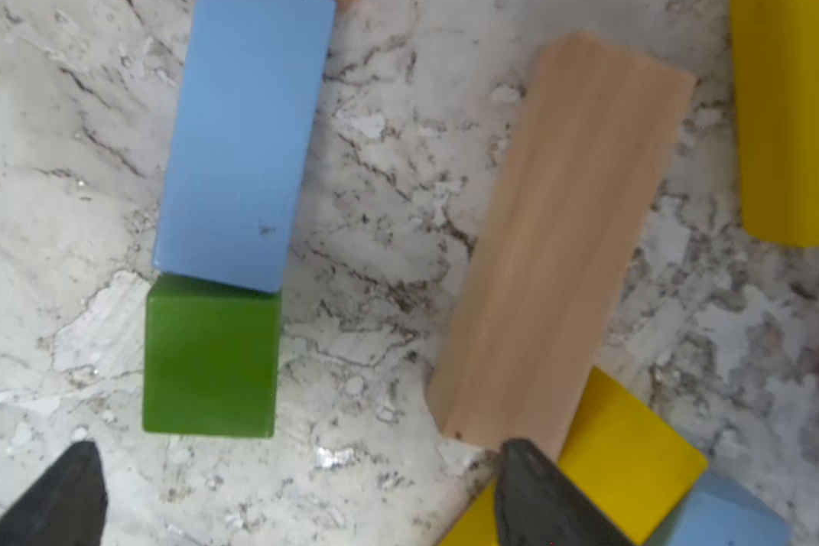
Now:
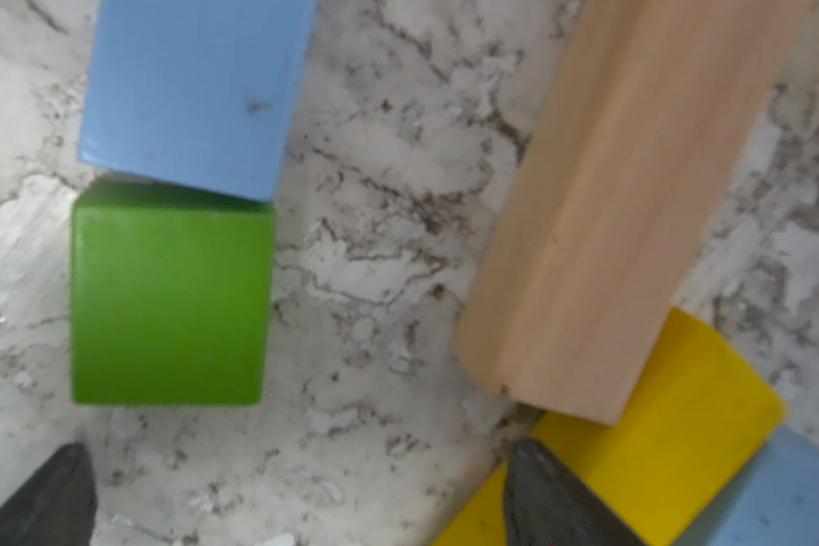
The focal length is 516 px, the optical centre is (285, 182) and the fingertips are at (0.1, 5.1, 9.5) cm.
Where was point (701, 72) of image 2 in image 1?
[591, 196]
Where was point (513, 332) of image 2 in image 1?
[462, 389]
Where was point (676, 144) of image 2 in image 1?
[578, 248]
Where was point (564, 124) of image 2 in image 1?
[493, 233]
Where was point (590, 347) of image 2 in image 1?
[526, 402]
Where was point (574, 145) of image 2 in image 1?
[498, 250]
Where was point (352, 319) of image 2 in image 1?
[346, 377]
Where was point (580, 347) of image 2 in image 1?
[518, 402]
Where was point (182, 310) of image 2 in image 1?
[217, 366]
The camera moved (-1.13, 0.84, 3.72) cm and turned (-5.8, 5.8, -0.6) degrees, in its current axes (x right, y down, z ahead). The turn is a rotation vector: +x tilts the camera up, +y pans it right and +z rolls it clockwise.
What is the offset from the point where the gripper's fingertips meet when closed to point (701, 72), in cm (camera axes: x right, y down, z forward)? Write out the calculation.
Match in image 1: (591, 196)
Lens distortion: small
Corrected for the turn = (591, 196) rotated by (5.8, -5.8, 0.6) degrees = (525, 147)
Shift in x = 525 - 701 = -176 px
Pixels from centre = 525 - 285 = 240 px
Depth = (focal length * move right - pixels from centre * move ahead) / shift = (516 * (-1.13) - 240 * 3.72) / (-176) = (-583.08 - 892.8) / (-176) = -1475.88 / (-176) = 8.4 cm
Right of the camera = (x - centre x) * depth / focal length = (701 - 285) * 8.4 / 516 = 6.8 cm
Down from the camera = (y - centre y) * depth / focal length = (72 - 182) * 8.4 / 516 = -1.8 cm
From the fingertips = (right, down, depth) - fingertips = (6.8, -1.8, 8.4) - (0.1, 5.1, 9.5) = (6.7, -6.9, -1.1) cm
Between the fingers? no
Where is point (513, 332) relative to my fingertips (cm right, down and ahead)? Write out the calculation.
Match in image 1: (462, 389)
Lens distortion: small
Corrected for the turn = (462, 389) rotated by (5.8, -5.8, 0.6) degrees = (399, 327)
Shift in x = 399 - 513 = -114 px
Pixels from centre = 399 - 285 = 114 px
Depth = (focal length * move right - pixels from centre * move ahead) / shift = (516 * (-1.13) - 114 * 3.72) / (-114) = (-583.08 - 424.08) / (-114) = -1007.16 / (-114) = 8.8 cm
Right of the camera: about 3.9 cm
Down from the camera: about 2.4 cm
From the fingertips = (right, down, depth) - fingertips = (3.9, 2.4, 8.8) - (0.1, 5.1, 9.5) = (3.8, -2.7, -0.7) cm
Between the fingers? no
